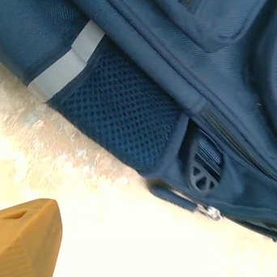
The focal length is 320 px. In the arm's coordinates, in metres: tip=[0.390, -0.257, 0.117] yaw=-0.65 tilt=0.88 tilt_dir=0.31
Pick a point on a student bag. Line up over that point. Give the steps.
Student bag: pixel (233, 23)
Spot straight below the gripper: (65, 190)
Offset right in the image ~ 0.065 m
Offset up in the image ~ 0.090 m
Image right, in the arm's axes = (cos(yaw), sin(yaw)) = (cos(-0.65), sin(-0.65)) = (0.796, -0.605)
Image up, in the arm's axes = (-sin(yaw), cos(yaw)) = (0.605, 0.796)
Move = offset right * image right + offset up * image up = 0.065 * (0.796, -0.605) + 0.090 * (0.605, 0.796) = (0.106, 0.032) m
Target = tip + move = (0.390, -0.257) + (0.106, 0.032) = (0.496, -0.225) m
Distance to move = sqrt(0.106**2 + 0.032**2) = 0.111 m
Lined up before the move (within 0.02 m)? 0.111 >= 0.02, so no
